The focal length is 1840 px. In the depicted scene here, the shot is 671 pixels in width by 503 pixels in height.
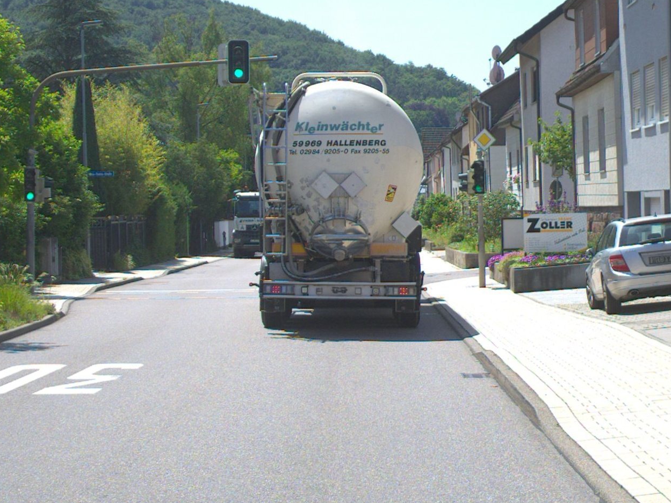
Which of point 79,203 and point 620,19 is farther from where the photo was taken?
point 79,203

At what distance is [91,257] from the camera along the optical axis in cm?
5719

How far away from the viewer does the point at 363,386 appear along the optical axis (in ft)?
61.6

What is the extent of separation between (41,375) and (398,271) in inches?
325

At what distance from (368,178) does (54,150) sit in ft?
89.4

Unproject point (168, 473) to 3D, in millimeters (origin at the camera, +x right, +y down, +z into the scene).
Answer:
(-1087, 1439, 12038)

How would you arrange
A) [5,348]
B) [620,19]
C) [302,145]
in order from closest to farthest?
[5,348] → [302,145] → [620,19]

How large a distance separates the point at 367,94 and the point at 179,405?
11.0m

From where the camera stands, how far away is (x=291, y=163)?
26489 mm

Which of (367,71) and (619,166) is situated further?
(619,166)

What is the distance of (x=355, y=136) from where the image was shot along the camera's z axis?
87.3ft

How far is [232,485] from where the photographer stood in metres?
11.4

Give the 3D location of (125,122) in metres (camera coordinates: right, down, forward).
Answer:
(-7.87, -4.81, 69.63)

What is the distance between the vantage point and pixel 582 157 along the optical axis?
5365cm

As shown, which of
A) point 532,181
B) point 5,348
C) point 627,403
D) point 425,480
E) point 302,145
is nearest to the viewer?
point 425,480

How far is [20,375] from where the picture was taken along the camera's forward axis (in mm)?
20287

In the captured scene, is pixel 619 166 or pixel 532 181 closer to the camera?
pixel 619 166

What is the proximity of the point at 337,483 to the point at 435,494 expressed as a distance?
706 mm

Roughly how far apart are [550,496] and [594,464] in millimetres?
1289

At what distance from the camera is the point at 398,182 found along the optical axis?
26.7m

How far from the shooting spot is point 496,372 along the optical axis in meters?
20.6

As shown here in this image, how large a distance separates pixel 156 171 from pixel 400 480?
60.7 meters

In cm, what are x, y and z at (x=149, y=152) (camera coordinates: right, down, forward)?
(-714, -378, 7111)
